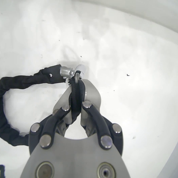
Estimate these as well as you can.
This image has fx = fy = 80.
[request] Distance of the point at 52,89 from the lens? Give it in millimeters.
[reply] The camera is separated from the point at 52,89 by 169 millimeters.
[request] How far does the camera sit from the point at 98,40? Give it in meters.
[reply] The point at 98,40 is at a depth of 0.163 meters.
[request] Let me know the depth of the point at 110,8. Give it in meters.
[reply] The point at 110,8 sits 0.152 meters from the camera.
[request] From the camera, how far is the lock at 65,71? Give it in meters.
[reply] The z-distance from the camera to the lock at 65,71 is 0.135 meters.
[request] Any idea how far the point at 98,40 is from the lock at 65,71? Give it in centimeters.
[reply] distance from the point at 98,40 to the lock at 65,71 is roughly 9.7 centimeters
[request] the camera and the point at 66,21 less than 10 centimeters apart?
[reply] no
